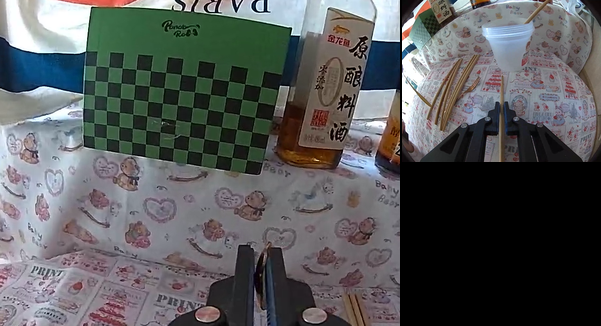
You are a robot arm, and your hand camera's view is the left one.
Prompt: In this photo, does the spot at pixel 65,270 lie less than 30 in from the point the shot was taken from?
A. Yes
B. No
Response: A.

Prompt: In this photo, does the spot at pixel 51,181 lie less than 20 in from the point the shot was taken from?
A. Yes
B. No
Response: A.

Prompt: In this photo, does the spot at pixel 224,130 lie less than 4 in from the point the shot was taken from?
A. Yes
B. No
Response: B.

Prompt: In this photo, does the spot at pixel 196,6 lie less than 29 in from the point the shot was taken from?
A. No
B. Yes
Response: B.

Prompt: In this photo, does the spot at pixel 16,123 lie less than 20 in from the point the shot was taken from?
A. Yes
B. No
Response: A.

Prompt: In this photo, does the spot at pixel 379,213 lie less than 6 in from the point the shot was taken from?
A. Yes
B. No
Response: B.

